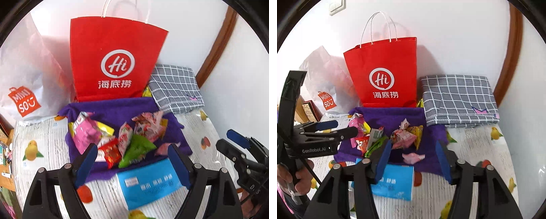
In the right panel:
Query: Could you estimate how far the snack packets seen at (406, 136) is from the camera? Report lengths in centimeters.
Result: Around 27.8 cm.
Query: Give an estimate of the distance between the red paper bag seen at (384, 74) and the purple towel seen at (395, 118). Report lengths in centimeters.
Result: Around 17.0 cm.
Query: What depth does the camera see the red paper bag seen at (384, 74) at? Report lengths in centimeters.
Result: Around 29.3 cm.
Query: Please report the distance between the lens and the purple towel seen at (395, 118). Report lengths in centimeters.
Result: Around 39.3 cm.
